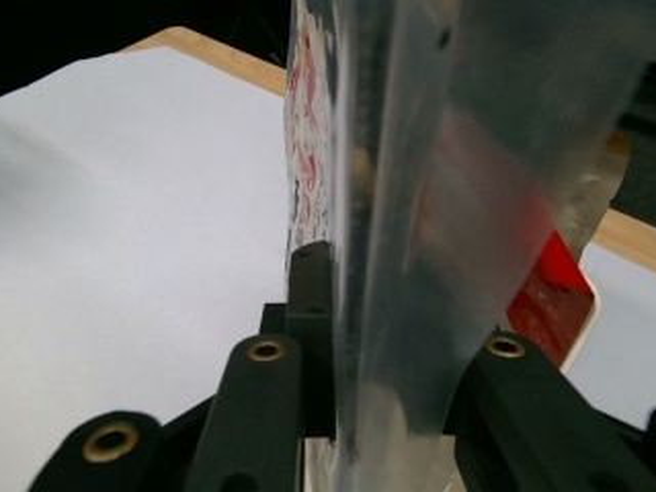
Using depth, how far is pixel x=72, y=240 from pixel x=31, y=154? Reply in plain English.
roughly 15.8 centimetres

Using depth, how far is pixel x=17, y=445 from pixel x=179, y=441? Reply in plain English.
roughly 31.7 centimetres

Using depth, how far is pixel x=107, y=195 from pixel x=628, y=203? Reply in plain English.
roughly 147.1 centimetres

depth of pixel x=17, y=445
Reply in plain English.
Roughly 29.5 centimetres.

